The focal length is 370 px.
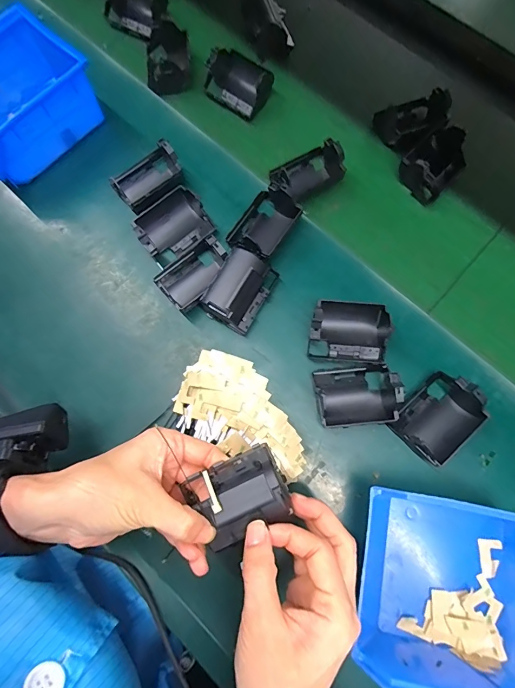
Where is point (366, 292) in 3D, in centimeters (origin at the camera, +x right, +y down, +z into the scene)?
(10.8, -5.1, 36.5)

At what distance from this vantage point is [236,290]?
1.080 ft

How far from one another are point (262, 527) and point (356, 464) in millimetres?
127

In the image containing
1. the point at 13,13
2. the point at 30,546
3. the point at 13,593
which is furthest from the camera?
the point at 13,13

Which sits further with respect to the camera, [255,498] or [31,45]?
[31,45]

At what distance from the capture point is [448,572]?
305mm

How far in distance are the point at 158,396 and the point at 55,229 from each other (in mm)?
217

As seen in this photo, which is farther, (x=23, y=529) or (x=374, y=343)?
(x=374, y=343)

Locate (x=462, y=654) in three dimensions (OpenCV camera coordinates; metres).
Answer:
(0.160, 0.242, 0.287)

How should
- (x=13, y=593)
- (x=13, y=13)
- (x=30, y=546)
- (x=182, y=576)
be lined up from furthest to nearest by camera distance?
(x=13, y=13)
(x=182, y=576)
(x=30, y=546)
(x=13, y=593)

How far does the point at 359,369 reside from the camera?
1.127 ft

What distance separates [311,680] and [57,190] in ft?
1.57

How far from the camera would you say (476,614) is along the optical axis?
29.3 cm

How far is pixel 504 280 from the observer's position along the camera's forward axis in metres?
0.39

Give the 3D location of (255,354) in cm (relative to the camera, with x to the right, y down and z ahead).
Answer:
(-0.2, 1.0, 35.8)

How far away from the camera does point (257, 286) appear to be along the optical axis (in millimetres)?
344

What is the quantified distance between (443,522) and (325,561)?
146 millimetres

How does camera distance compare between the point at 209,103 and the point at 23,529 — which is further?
the point at 209,103

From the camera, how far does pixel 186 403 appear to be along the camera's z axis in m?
0.34

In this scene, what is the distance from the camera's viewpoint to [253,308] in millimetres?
350

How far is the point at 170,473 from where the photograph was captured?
0.28 meters

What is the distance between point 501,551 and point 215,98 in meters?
0.54

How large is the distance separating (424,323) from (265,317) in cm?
15.6
